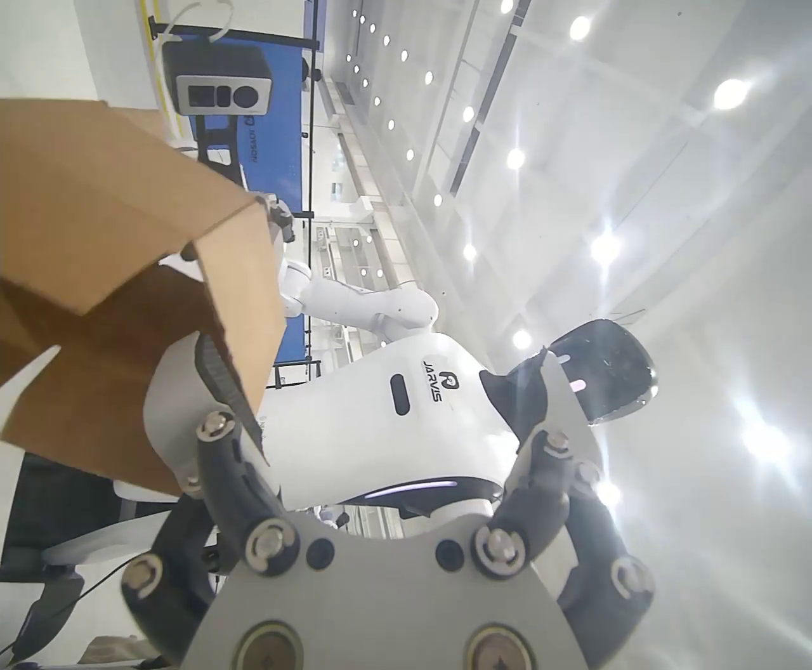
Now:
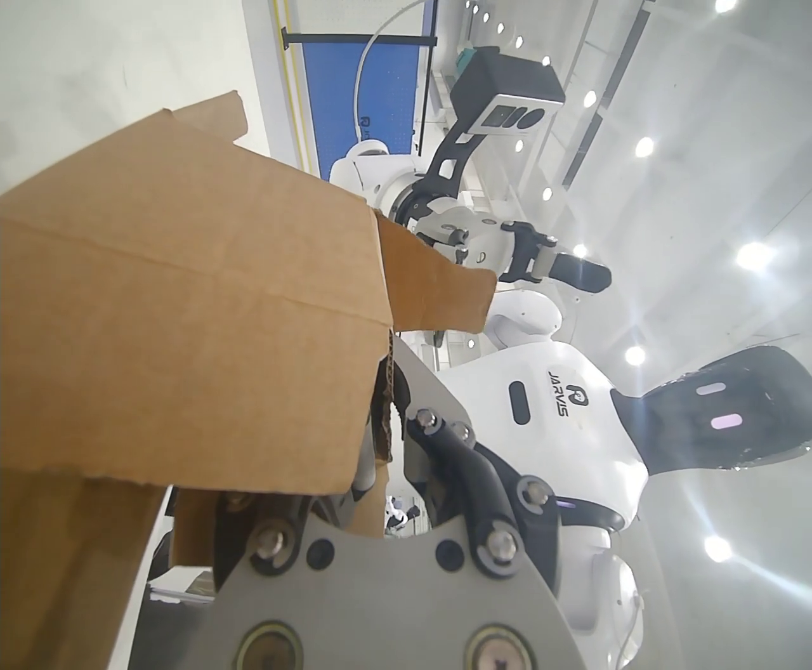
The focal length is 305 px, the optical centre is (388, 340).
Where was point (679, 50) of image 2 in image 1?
[540, 71]
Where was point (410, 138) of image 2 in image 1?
[299, 141]
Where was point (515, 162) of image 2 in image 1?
[408, 170]
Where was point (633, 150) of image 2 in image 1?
[505, 160]
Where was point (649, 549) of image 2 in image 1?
hidden
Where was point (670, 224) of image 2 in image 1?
[539, 225]
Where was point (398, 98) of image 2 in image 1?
[285, 99]
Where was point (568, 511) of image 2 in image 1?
[452, 489]
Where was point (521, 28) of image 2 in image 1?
[406, 42]
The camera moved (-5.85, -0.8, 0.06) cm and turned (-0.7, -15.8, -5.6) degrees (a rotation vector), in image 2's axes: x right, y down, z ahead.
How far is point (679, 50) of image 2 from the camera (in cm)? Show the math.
Match in image 1: (540, 71)
Lens distortion: too large to triangulate
Estimated depth ≈ 319.6 cm
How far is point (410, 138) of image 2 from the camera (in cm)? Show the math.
Match in image 1: (299, 141)
Lens distortion: small
Corrected for the turn = (299, 141) rotated by (0.7, 15.8, 5.6) degrees = (404, 139)
Shift in x = 404 - 410 = -6 px, too small to triangulate
Estimated depth ≈ 284.1 cm
